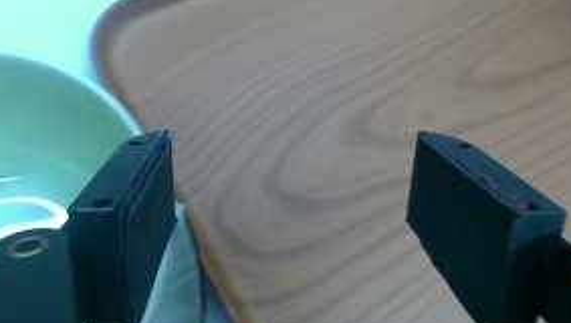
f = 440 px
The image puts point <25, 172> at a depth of seventeen centimetres.
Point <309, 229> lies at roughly twenty centimetres from the camera.
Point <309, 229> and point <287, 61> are nine centimetres apart.
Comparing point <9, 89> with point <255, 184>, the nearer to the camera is point <9, 89>.
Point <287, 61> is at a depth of twenty-three centimetres.
